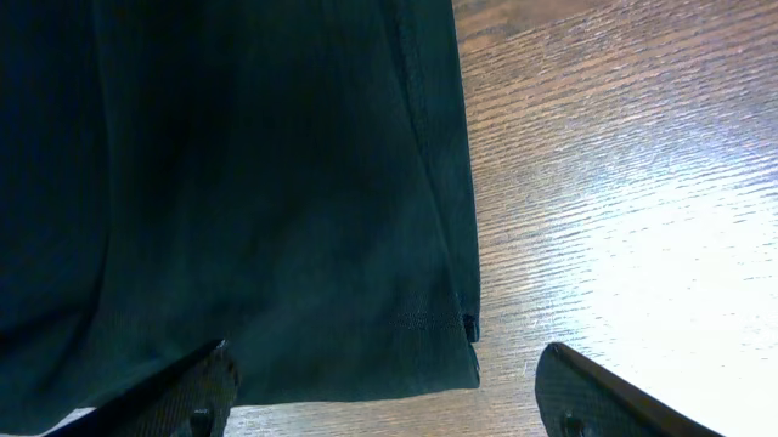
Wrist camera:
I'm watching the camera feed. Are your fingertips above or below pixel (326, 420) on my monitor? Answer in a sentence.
In the 2D image, the fingertips are above pixel (326, 420).

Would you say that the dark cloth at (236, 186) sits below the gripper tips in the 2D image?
No.

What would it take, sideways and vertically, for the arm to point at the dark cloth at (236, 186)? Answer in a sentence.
The alignment correction needed for the dark cloth in the gripper's own frame is 2.5 in left and 0.6 in up.

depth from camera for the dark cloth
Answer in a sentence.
The distance from the camera to the dark cloth is 6.5 in.

